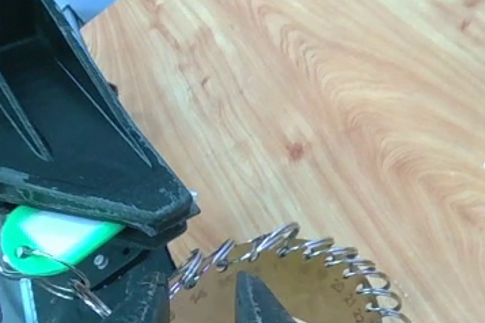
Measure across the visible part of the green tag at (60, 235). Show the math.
Actual size: about 1.5 cm
Endpoints: (53, 274), (64, 214)
Apparent size = sqrt((64 - 53)^2 + (274 - 214)^2) = 61 px
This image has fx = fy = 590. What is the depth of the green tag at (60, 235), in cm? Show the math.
Distance from the camera = focal length * actual size / apparent size = 590 * 1.5 / 61 = 14.5 cm
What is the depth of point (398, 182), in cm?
36.1
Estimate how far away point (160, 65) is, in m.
0.55
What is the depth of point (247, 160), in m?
0.43
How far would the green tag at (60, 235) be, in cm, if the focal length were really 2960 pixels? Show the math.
Distance from the camera = focal length * actual size / apparent size = 2960 * 1.5 / 61 = 72.8 cm
